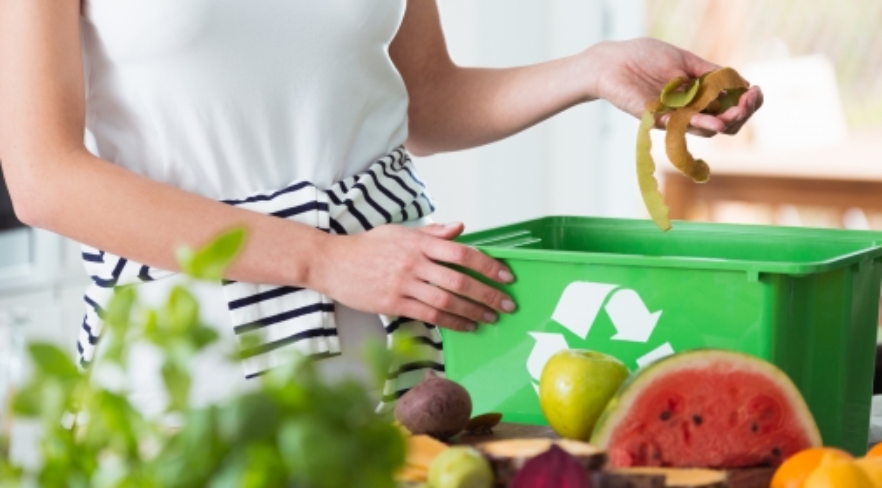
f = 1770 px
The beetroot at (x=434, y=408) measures 0.06 m across.
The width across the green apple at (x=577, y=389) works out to 0.08 m.
